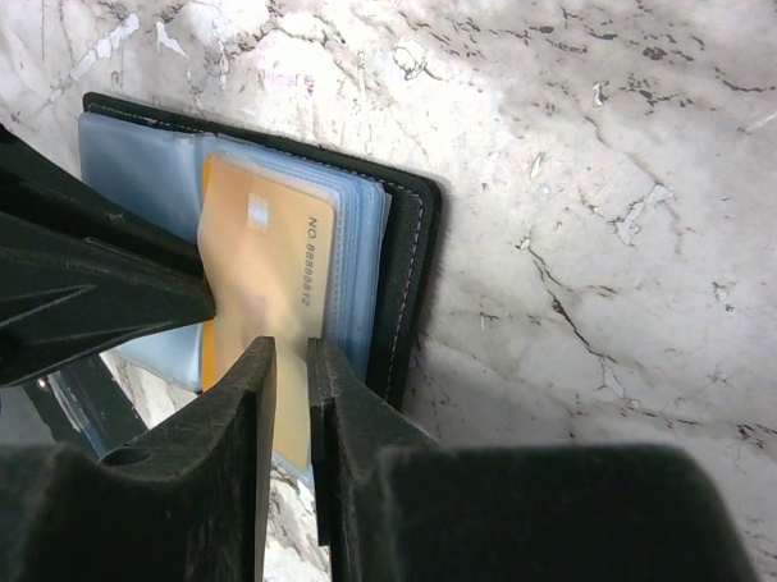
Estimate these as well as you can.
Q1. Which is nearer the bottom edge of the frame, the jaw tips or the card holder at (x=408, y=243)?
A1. the jaw tips

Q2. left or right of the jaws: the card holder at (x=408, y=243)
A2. right

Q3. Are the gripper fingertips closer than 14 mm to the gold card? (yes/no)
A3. no

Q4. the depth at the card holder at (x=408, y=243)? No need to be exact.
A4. approximately 128 mm

